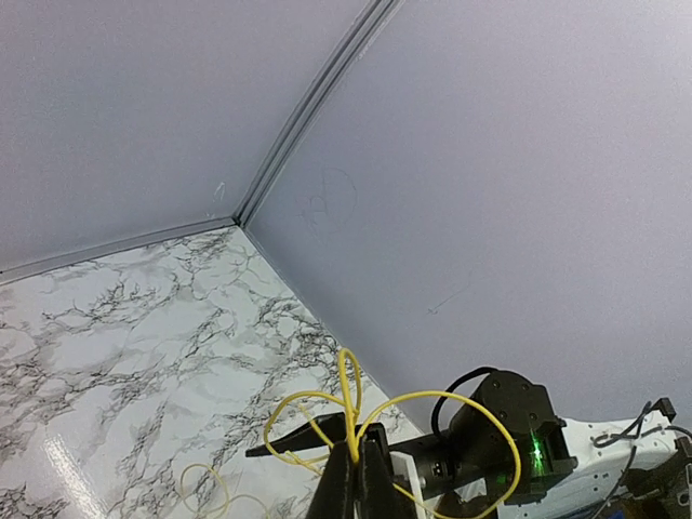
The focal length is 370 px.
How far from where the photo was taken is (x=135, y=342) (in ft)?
1.528

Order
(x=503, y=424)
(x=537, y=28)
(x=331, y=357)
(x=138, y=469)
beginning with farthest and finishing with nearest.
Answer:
(x=331, y=357)
(x=537, y=28)
(x=138, y=469)
(x=503, y=424)

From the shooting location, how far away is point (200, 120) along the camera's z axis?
0.522m

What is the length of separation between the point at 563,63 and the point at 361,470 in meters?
0.624

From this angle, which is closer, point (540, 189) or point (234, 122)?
point (540, 189)

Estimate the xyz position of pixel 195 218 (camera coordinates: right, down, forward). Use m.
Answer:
(-0.332, -0.101, 0.716)

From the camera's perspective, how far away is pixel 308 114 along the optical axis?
684 mm

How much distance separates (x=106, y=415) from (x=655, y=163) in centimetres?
86.6

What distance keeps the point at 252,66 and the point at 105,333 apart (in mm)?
467

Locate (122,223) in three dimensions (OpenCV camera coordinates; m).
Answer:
(-0.404, -0.076, 0.552)

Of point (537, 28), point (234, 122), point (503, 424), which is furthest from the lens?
point (234, 122)

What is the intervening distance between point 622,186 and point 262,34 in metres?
0.604

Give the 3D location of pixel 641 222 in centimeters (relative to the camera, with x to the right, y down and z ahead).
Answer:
(45.9, -7.1, 45.2)

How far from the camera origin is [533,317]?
58.0cm

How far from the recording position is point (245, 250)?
75.0cm

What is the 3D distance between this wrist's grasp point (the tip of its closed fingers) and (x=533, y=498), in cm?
27.3

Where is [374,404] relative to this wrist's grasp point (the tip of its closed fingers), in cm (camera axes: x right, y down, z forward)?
(4.1, 21.0, 57.0)

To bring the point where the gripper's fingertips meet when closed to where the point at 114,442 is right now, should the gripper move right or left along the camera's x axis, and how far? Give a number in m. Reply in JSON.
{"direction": "left", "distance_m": 0.299}

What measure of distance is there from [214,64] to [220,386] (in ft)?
1.574

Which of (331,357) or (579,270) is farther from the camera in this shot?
(331,357)

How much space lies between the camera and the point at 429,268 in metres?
0.656

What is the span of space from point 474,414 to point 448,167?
0.458m

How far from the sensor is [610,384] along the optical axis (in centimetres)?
52.8

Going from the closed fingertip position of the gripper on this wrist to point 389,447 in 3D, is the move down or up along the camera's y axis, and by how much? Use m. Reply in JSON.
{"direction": "down", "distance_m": 0.094}

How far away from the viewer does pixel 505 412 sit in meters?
0.231

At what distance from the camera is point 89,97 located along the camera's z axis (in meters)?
0.337

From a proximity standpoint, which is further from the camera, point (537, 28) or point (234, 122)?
point (234, 122)
